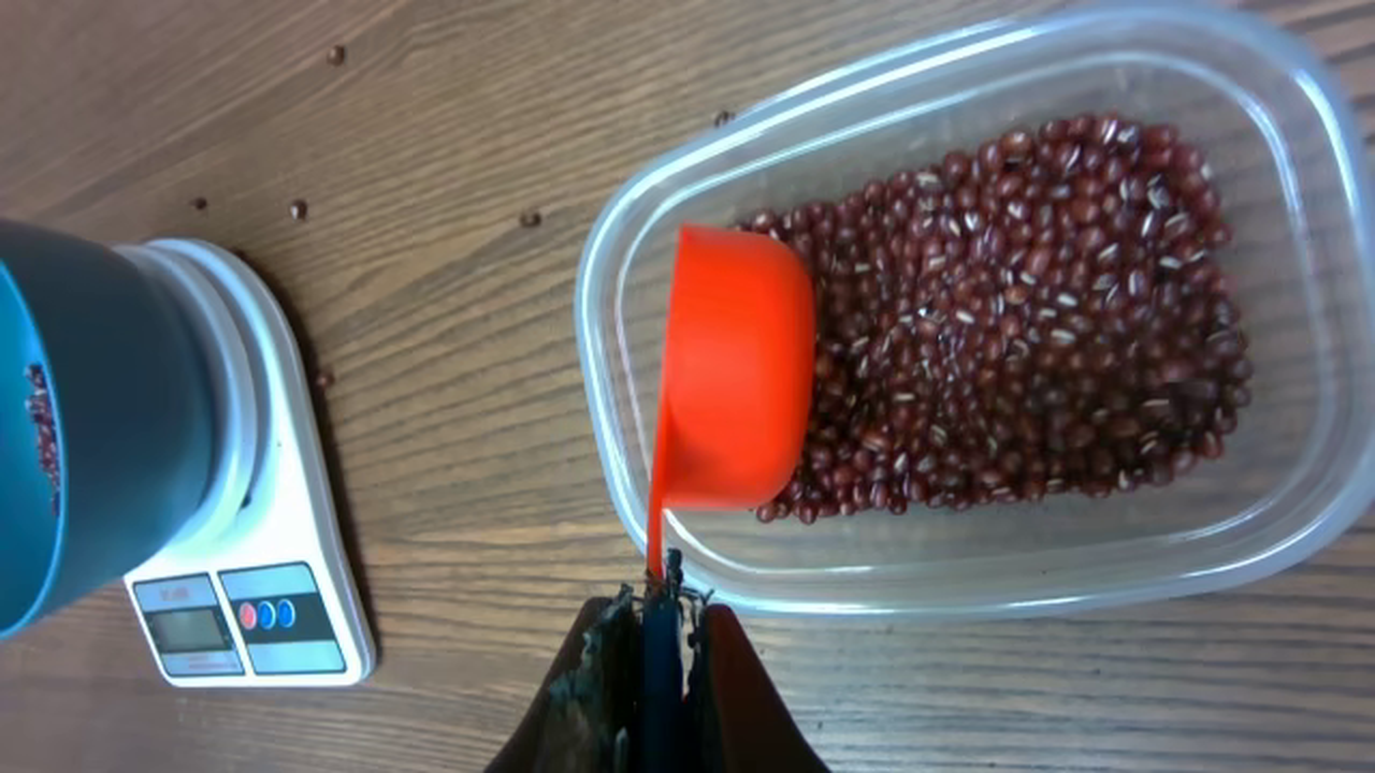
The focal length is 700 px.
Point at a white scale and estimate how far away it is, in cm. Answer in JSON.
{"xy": [245, 591], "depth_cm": 32.6}
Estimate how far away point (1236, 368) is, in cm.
15.1
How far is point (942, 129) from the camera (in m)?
0.162
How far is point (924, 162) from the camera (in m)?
0.178
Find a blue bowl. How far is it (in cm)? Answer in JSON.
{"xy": [93, 323], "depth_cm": 24.2}
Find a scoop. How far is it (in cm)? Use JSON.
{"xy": [742, 314], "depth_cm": 13.2}
